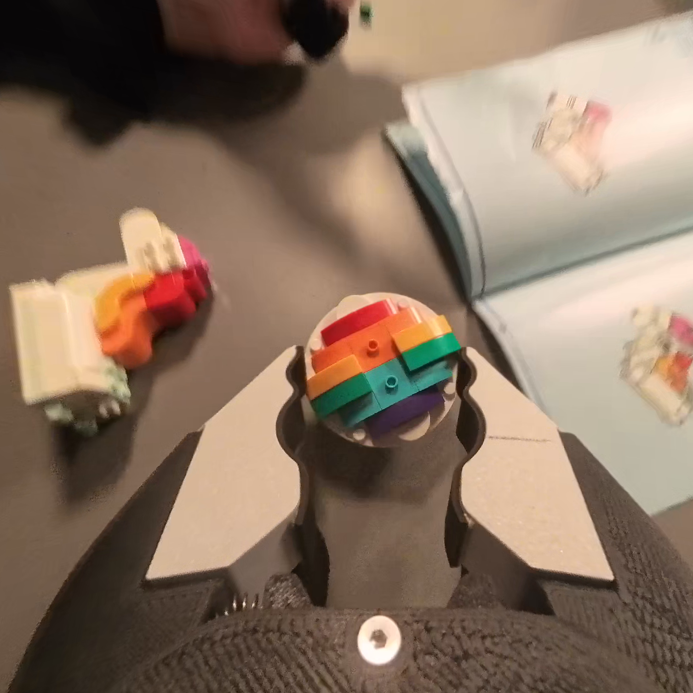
Operator: How far off is the surface at <346, 474> from the surface at <273, 207>?
1. 27 cm
2. 15 cm
Robot: 2
Operator: How far off is the grey table located at <252, 190> from the surface at <76, 595>?
1. 20 cm
2. 38 cm
3. 71 cm
Robot: 1
Operator: How far off is the surface at <37, 504> from the surface at <158, 423>?
1. 2 cm
2. 5 cm
3. 3 cm
Robot: 2
Operator: How far off is the surface at <8, 467> from the surface at <685, 81>?
1. 37 cm
2. 21 cm
Robot: 1
Operator: i need the depth for the grey table located at <252, 190>
1. 22 cm
2. 13 cm
3. 4 cm
4. 7 cm
Robot: 1
Operator: Which is the closer of the two, the surface at <37, 504> or the surface at <76, 595>?
1. the surface at <37, 504>
2. the surface at <76, 595>
Robot: 2
Operator: Which object, the surface at <273, 207> or the surface at <8, 467>, has more distance to the camera?
1. the surface at <8, 467>
2. the surface at <273, 207>
Robot: 2
Operator: Is it more than 10 cm from the camera to the surface at <158, 423>?
1. Yes
2. No
Robot: 1
